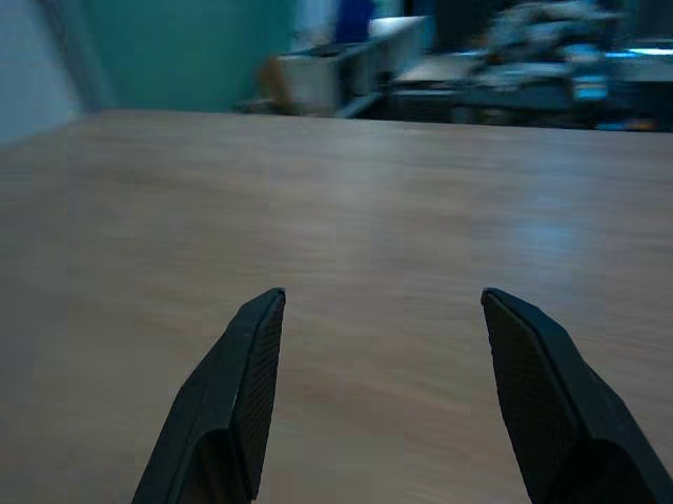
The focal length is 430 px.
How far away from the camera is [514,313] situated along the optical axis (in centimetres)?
8.9

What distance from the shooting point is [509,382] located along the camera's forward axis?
9.0cm

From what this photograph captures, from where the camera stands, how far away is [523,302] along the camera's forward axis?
3.65 inches

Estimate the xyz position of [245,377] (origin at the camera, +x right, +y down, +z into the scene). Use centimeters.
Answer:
(-1.6, 2.2, 7.2)

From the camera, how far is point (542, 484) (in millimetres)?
75

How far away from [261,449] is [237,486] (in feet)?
0.033

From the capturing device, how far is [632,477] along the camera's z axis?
0.063 meters

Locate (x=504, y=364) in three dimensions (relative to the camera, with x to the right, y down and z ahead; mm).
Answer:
(37, 26, 94)

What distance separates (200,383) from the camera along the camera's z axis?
72 millimetres

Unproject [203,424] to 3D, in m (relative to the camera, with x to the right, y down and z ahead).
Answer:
(-0.020, 0.027, 0.064)

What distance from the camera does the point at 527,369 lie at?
0.081 m

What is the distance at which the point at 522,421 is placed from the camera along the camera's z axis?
0.084 metres

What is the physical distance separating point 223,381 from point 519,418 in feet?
0.193

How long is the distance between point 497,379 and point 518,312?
20mm

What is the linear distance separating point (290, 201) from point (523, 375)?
1.060 ft

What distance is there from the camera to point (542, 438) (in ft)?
0.248

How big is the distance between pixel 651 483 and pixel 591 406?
0.012 metres

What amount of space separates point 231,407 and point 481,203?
32.6cm
